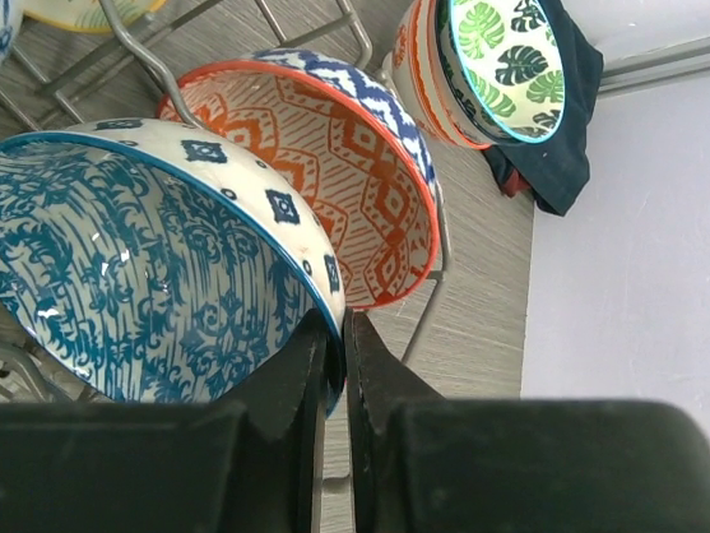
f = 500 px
> From where the camera sits, does the point at x=256, y=15 lie nearer than the point at x=524, y=351?
yes
> Distance of the point at x=9, y=258 from the lens in cm?
The point at x=9, y=258 is at a depth of 15.0 cm.
> From the camera, how far is the point at x=615, y=105 in cm?
The range from the camera to the point at x=615, y=105 is 60.2 cm.
> I'd like the distance from the camera to the point at x=658, y=223. Use cm.
Seen from the camera, the point at x=658, y=223 lies at a depth of 53.9 cm.
> Give the depth of the point at x=199, y=394 relative to the camera. Use cm.
The camera depth at the point at x=199, y=394 is 17.4 cm.
